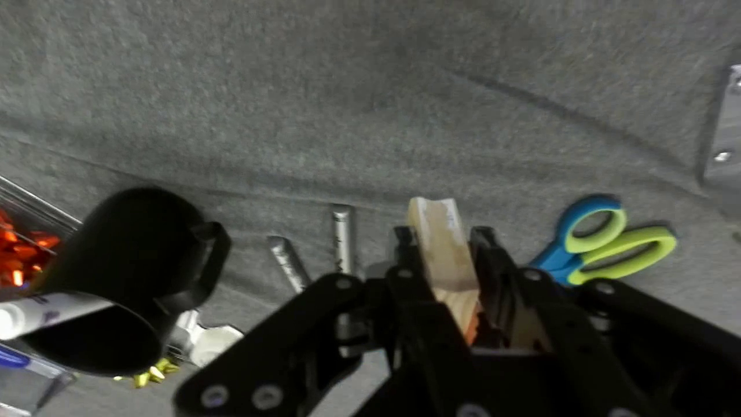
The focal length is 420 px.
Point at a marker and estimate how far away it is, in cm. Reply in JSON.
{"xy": [32, 313], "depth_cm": 20.9}
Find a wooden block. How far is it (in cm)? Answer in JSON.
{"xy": [433, 216], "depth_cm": 16.6}
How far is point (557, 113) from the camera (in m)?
0.261
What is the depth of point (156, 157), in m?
0.287
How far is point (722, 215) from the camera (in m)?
0.308
